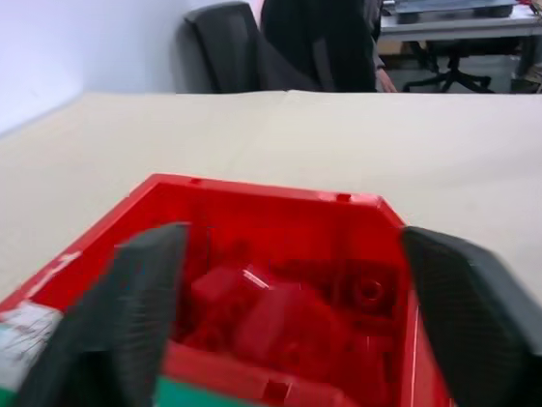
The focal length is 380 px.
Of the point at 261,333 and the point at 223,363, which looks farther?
the point at 261,333

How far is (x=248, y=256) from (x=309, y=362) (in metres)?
0.081

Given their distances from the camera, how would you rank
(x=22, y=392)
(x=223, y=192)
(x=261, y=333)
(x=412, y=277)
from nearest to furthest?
(x=22, y=392), (x=412, y=277), (x=261, y=333), (x=223, y=192)

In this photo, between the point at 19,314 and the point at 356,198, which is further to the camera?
the point at 356,198

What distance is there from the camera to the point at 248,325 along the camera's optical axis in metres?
0.178

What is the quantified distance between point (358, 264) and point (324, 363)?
0.061 m

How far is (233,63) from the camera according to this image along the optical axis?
1029 millimetres

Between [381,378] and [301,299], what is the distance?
5.0 cm

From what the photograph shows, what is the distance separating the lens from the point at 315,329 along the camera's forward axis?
178 mm

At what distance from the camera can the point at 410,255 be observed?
0.326ft

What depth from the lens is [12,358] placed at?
0.425ft

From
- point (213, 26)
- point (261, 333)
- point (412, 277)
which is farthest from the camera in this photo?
point (213, 26)

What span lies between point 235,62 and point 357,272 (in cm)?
94.0

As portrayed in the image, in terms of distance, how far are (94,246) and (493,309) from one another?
0.602 feet

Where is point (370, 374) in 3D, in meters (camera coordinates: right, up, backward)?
(0.044, -0.075, -0.165)

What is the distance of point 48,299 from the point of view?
6.62 inches

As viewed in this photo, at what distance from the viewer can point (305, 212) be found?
0.211 meters

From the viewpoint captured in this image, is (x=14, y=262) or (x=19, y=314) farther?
(x=14, y=262)

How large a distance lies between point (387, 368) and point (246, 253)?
0.102 m

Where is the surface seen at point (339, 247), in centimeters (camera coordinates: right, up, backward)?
(3.8, -2.5, -21.0)

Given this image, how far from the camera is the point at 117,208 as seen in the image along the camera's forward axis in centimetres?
22.2

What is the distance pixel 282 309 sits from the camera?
182 millimetres

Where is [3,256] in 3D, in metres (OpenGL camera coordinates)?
(-0.231, -0.046, -0.322)
